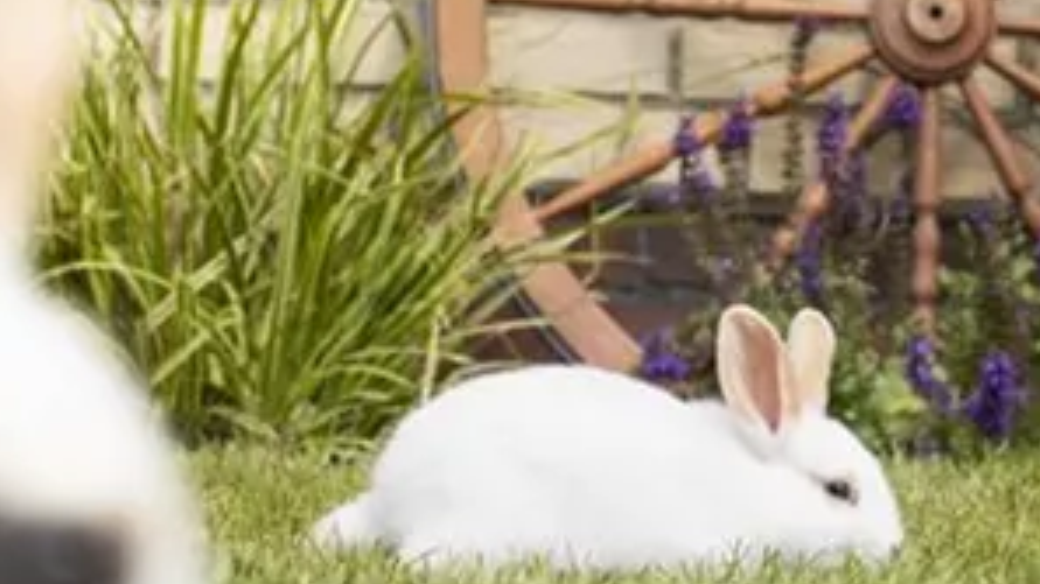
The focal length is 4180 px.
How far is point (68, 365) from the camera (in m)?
1.320
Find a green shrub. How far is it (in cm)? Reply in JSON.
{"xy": [271, 204], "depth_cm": 311.6}
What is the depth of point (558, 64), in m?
3.443
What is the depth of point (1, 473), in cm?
130.5
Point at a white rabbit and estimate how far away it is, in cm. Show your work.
Pixel: (632, 466)
Opposite edges: (316, 529), (870, 452)
Size in the image = sqrt((870 - 316)^2 + (529 - 452)^2) = 559 px
True size ≈ 28.0 cm
Depth = focal length * true size / size in the image = 4180 * 28.0 / 559 = 209.4 cm
